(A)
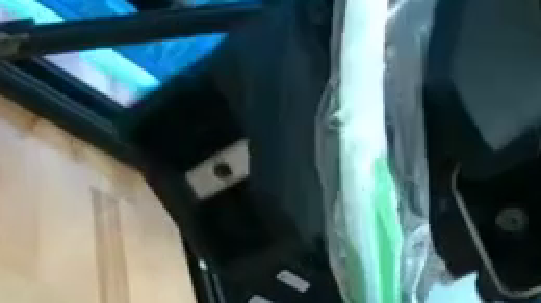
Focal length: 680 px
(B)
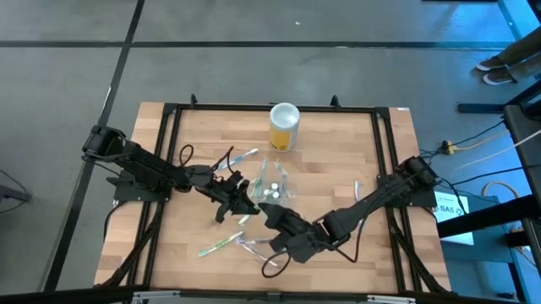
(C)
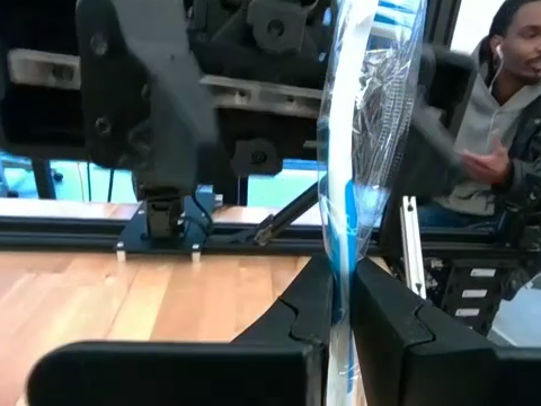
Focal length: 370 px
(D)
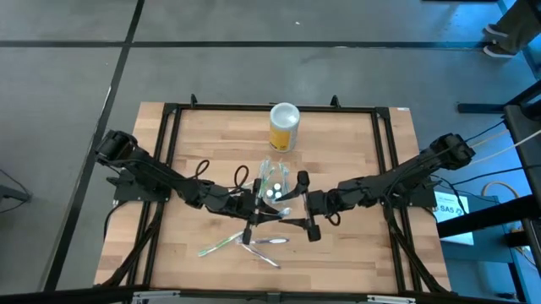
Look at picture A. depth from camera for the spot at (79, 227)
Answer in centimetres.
50.4 centimetres
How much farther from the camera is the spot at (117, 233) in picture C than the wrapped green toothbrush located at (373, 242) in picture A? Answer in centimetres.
50.2 centimetres
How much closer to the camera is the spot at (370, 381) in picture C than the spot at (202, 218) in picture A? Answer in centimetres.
13.6 centimetres
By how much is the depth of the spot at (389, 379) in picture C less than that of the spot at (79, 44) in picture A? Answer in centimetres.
50.7 centimetres
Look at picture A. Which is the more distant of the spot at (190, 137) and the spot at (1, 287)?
the spot at (1, 287)
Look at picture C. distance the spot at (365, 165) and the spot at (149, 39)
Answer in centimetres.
7.7 centimetres
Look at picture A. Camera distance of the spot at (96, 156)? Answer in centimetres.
61.1 centimetres
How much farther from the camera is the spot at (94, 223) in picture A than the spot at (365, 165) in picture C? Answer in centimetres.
42.3 centimetres
